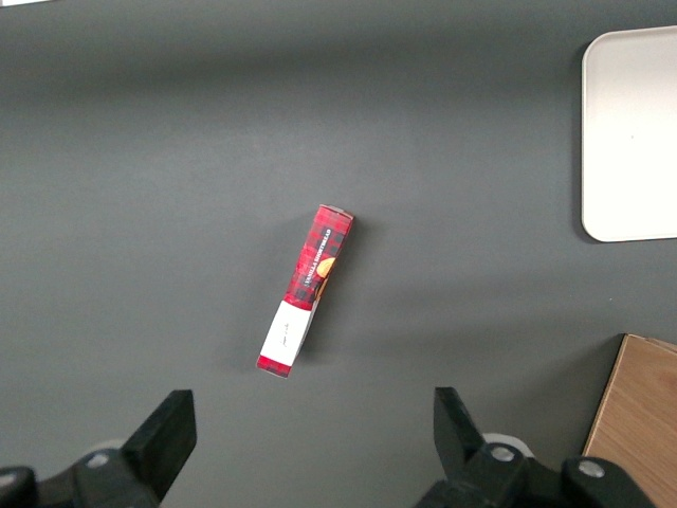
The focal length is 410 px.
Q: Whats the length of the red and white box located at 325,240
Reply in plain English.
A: It measures roughly 21.7 cm.
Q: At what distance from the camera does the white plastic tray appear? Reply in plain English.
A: That's 51.8 cm.
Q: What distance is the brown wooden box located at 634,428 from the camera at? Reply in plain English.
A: The camera is 50.3 cm from the brown wooden box located at 634,428.
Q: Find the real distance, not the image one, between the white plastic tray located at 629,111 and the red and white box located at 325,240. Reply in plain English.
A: Close to 42.2 cm.
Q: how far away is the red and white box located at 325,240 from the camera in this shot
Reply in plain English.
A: The camera is 47.4 cm from the red and white box located at 325,240.
